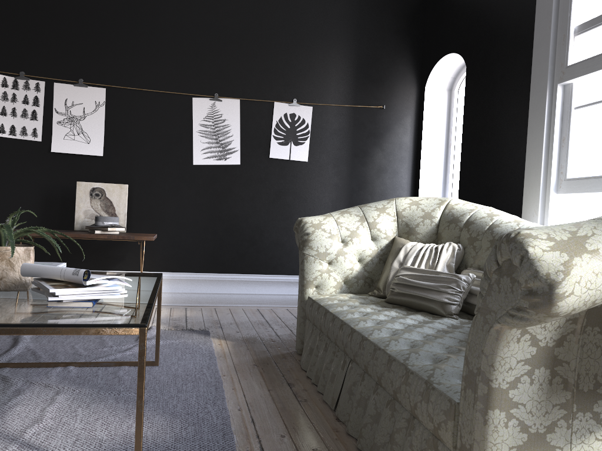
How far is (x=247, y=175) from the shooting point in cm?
529

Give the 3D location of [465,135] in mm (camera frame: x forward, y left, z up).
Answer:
(4731, -1491, 908)

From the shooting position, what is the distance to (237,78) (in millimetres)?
5215

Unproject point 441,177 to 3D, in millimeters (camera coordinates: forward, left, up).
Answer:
(5659, -1522, 640)

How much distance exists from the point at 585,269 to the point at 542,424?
1.61 ft

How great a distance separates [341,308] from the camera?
2.99 meters

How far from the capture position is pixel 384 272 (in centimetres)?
339

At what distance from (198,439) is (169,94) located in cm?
377

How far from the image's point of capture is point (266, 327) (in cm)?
436

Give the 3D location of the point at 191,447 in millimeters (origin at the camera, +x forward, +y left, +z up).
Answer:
(2075, 434, -842)

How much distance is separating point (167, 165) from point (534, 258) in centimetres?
439

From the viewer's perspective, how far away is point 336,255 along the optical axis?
11.7ft

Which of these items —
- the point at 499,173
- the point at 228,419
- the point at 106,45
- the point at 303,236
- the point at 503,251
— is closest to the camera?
the point at 503,251

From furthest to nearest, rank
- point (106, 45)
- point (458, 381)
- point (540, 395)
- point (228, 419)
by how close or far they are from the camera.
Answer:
point (106, 45), point (228, 419), point (458, 381), point (540, 395)

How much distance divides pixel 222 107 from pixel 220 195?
0.88 metres

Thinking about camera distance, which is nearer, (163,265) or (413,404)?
(413,404)

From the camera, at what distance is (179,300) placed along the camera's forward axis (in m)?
5.15

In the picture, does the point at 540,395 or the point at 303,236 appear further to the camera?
the point at 303,236

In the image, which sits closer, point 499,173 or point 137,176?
point 499,173

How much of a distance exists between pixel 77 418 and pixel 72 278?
2.44 feet

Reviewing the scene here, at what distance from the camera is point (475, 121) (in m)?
4.57

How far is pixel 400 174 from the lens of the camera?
18.5 feet

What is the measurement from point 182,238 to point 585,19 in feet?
12.4
